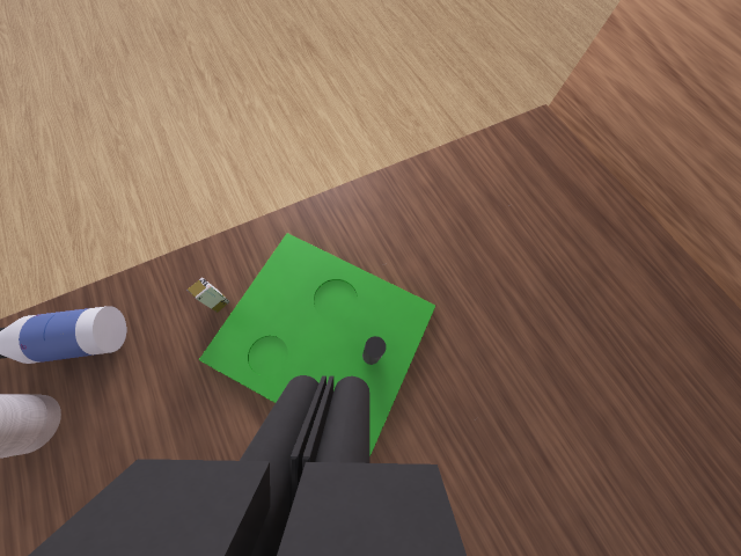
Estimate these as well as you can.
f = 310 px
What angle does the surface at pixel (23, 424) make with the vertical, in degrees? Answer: about 0°
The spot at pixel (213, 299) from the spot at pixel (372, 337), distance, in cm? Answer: about 17.6 centimeters
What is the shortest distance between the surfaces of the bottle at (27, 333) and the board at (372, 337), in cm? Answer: about 8.3 centimeters
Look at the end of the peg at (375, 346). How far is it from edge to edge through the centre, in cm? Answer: about 1.9 centimeters
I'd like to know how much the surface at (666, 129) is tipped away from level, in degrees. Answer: about 90°
